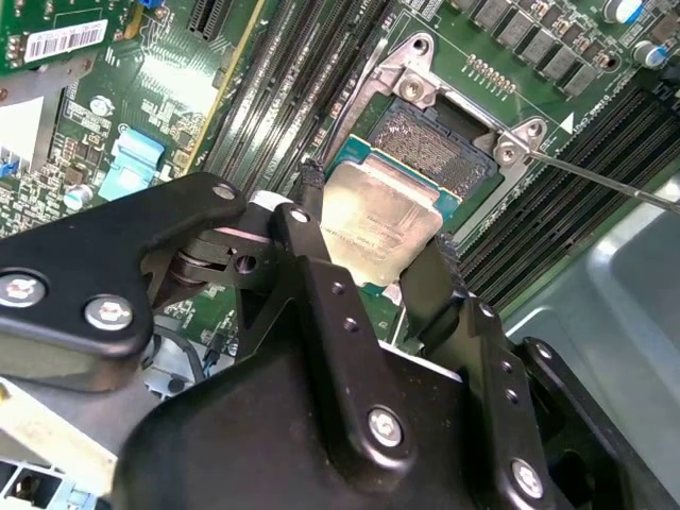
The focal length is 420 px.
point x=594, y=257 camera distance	19.2 centimeters
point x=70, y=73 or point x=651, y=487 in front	point x=651, y=487
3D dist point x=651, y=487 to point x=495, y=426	3.9 centimeters
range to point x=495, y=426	7.5 centimeters
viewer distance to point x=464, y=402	8.7 centimeters
